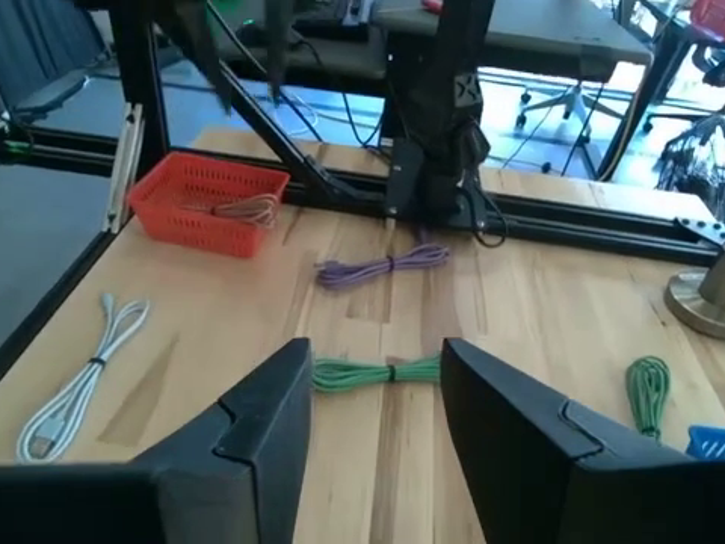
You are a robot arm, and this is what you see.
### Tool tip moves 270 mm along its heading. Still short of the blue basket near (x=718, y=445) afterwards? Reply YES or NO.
NO

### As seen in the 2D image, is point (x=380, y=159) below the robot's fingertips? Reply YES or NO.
NO.

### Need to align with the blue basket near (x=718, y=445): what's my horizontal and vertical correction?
272 mm to the right and 191 mm down should do it.

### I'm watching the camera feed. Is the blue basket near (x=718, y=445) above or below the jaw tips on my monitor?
The blue basket near (x=718, y=445) appears below the jaw tips in the picture.

